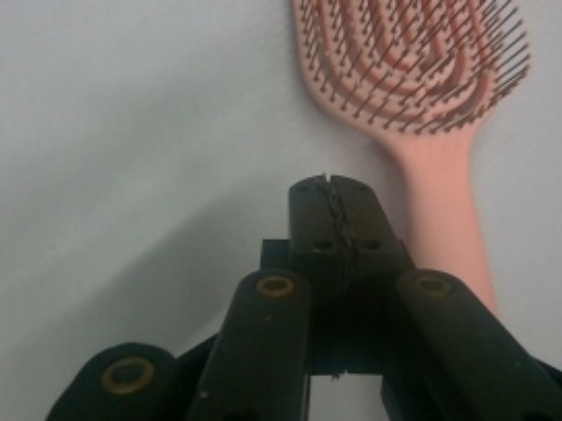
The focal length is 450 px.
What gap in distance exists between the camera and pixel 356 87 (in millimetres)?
150

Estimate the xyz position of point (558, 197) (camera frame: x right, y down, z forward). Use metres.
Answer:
(0.102, -0.005, 0.162)

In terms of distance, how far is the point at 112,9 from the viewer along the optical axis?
16.0 cm

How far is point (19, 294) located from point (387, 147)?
0.420ft

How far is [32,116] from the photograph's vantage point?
0.498ft

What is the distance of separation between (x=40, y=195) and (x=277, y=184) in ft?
0.26

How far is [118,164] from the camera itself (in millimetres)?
152

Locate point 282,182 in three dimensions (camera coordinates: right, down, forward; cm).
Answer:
(0.0, -1.0, 15.5)

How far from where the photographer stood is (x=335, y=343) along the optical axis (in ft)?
0.26

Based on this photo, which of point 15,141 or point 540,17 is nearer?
point 15,141

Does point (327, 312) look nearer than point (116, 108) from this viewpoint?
Yes

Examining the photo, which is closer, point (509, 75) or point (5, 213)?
point (5, 213)

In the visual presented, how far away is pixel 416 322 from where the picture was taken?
2.57 inches

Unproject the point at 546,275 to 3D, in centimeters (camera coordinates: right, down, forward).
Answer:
(9.4, 2.3, 15.7)

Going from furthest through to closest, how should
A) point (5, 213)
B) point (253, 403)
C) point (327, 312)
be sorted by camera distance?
1. point (5, 213)
2. point (327, 312)
3. point (253, 403)

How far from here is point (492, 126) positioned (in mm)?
164

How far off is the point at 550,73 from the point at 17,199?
7.78 inches

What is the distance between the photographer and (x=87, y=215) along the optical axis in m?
0.15

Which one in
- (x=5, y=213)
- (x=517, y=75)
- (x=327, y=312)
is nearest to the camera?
(x=327, y=312)

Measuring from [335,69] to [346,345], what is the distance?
10.2 centimetres

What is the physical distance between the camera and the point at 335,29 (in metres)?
0.15

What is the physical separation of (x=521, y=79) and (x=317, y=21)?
0.265 feet

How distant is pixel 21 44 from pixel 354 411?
168 millimetres
